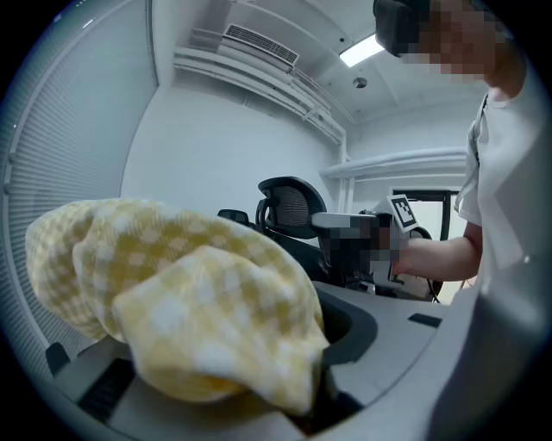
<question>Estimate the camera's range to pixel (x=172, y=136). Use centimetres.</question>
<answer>112.9 centimetres</answer>
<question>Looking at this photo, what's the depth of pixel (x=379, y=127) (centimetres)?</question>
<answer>174.7 centimetres</answer>
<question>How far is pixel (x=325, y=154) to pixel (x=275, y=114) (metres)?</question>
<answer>1.297 metres</answer>
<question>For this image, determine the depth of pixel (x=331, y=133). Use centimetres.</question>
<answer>206.6 centimetres</answer>
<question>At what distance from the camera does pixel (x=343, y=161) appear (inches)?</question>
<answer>78.8 inches</answer>
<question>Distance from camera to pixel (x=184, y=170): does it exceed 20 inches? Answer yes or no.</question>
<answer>Yes</answer>
